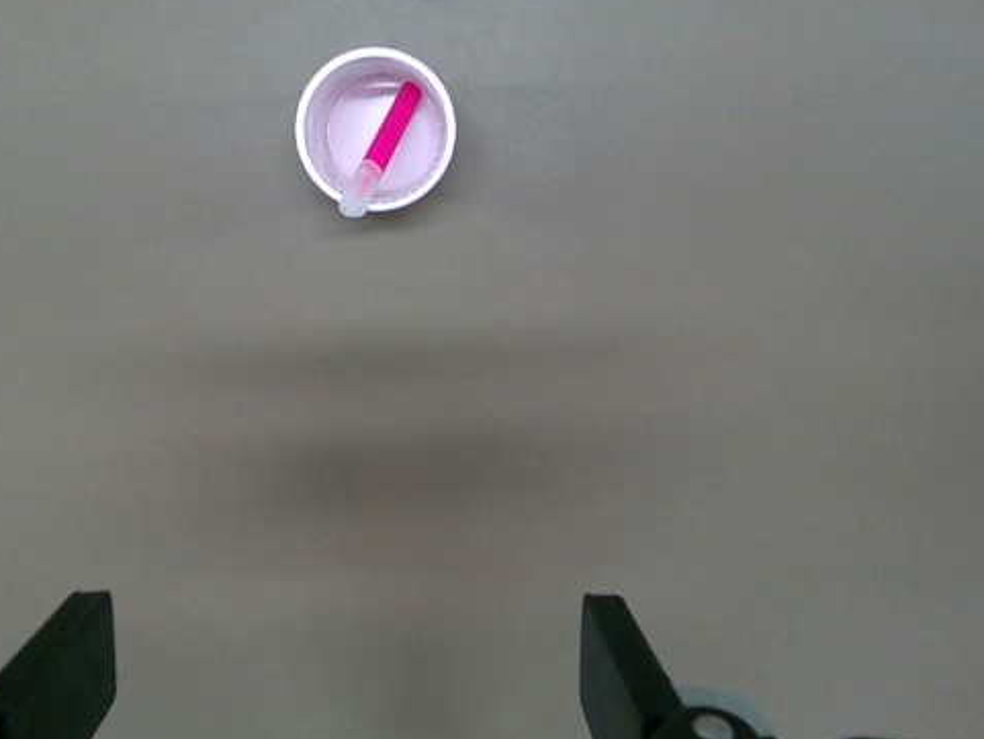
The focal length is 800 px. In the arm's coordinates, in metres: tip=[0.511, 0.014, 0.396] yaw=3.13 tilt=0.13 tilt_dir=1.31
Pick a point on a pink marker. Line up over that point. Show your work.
Pink marker: at (406, 103)
Where the gripper would land: (404, 279)
Offset right in the image ≈ 0.004 m
Offset up in the image ≈ 0.116 m
Image right, in the arm's axes = (cos(yaw), sin(yaw)) = (cos(3.13), sin(3.13)) = (-1.000, 0.012)
Image up, in the arm's axes = (-sin(yaw), cos(yaw)) = (-0.012, -1.000)
Move = offset right · image right + offset up · image up = 0.004 · (-1.000, 0.012) + 0.116 · (-0.012, -1.000) = (-0.005, -0.116) m
Goal = tip + move = (0.511, 0.014) + (-0.005, -0.116) = (0.506, -0.102) m
Distance to move = √((-0.005)² + (-0.116)²) = 0.116 m
Lined up already (within 0.02 m)? 0.116 ≥ 0.02, so no
